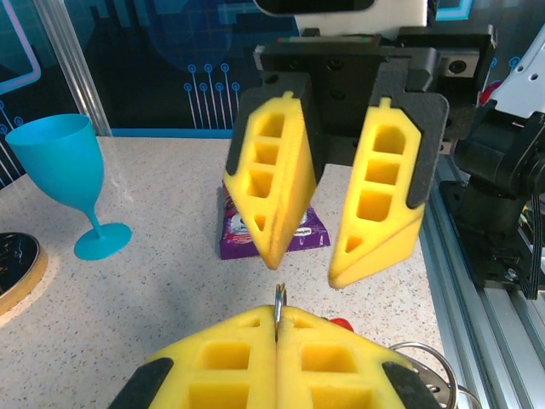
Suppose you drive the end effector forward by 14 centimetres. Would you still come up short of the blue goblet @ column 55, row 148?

Yes

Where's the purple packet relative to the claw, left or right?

left

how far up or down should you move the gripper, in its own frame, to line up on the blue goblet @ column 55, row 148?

2.8 centimetres down

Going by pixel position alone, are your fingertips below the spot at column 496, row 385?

No

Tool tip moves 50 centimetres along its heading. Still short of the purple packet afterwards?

No

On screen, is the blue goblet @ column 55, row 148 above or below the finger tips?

Above

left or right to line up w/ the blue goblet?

left

